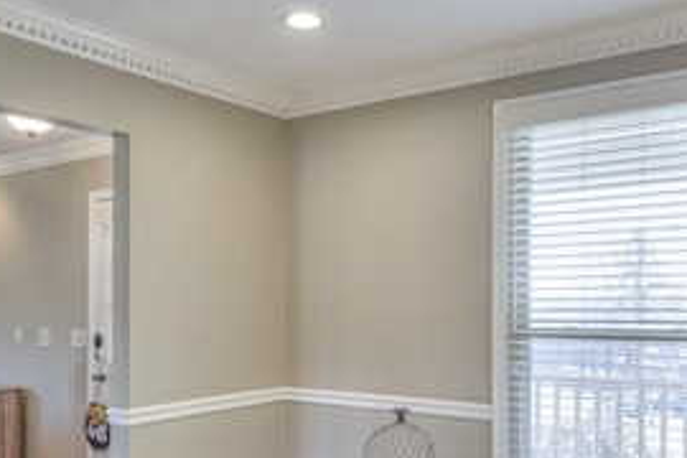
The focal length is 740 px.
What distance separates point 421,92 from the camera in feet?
11.4

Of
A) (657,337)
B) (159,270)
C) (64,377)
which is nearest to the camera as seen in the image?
(657,337)

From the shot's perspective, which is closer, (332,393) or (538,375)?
(538,375)

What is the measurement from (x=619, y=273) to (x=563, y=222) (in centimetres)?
31

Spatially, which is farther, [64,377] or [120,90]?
[64,377]

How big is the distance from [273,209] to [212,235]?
17.5 inches

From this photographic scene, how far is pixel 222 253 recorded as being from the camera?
357 centimetres

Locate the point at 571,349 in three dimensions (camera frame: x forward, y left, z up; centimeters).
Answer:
(294, -93, -50)

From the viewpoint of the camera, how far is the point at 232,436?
139 inches

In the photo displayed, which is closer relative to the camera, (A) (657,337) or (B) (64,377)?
(A) (657,337)

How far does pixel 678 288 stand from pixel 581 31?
1.06 meters

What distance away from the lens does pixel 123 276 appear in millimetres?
3151

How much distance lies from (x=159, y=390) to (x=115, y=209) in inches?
31.2

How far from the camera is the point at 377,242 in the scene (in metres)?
3.55

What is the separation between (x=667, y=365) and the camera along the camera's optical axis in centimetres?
269

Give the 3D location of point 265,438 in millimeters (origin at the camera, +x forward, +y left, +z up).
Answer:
(3693, 388, -1076)

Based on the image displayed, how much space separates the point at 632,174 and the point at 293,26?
1.42 metres

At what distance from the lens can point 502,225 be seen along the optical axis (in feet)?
10.4

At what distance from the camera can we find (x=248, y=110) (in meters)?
3.75

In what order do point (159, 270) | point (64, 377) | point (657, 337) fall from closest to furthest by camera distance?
point (657, 337)
point (159, 270)
point (64, 377)

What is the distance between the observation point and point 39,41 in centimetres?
287

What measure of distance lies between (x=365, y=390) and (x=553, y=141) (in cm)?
143

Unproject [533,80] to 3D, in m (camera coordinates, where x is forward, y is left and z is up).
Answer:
(3.16, -0.80, 0.61)
